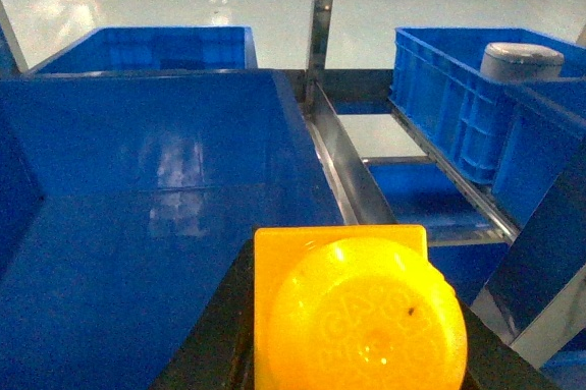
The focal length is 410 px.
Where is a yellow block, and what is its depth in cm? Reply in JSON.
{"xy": [358, 318], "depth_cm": 6.0}
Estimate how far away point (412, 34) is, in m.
0.94
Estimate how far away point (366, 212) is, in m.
0.59
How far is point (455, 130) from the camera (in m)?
0.69
